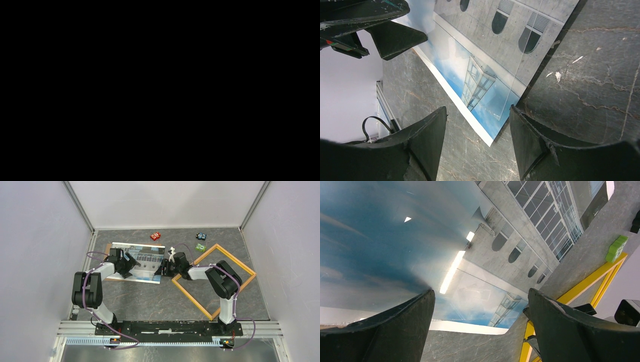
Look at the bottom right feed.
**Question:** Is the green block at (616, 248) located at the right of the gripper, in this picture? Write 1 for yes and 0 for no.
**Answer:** 1

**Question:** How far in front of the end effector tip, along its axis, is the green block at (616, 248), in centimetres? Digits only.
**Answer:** 22.4

